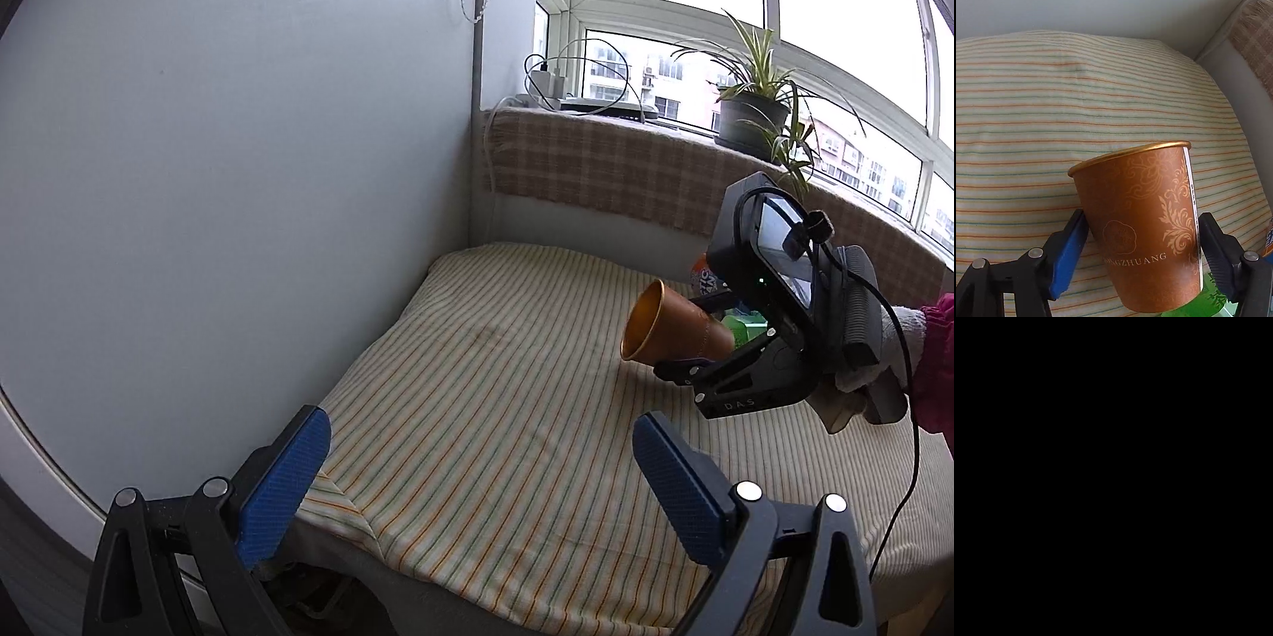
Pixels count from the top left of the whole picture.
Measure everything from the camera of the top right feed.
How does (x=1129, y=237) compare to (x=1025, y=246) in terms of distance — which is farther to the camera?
(x=1025, y=246)

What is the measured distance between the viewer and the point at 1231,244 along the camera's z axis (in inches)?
2.94

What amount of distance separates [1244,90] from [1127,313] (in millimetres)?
370

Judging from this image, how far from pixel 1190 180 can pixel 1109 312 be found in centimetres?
11.4

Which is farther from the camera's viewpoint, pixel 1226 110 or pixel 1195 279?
pixel 1226 110

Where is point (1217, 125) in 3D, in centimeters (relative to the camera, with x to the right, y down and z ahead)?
(13.6, -4.5, 25.1)

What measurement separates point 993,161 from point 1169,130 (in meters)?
0.170

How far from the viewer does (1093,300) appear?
0.406 feet

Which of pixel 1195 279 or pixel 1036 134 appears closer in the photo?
pixel 1195 279

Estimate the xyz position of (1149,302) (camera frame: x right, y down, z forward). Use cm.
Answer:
(1.5, 7.3, 8.6)

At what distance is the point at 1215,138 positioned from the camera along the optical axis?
0.778 ft

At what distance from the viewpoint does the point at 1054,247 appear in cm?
8.2

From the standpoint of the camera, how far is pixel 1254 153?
0.963 feet

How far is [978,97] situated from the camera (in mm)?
154

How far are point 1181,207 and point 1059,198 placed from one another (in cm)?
9.3

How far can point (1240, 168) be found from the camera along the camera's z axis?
0.762 feet

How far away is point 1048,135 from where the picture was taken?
16.5 centimetres

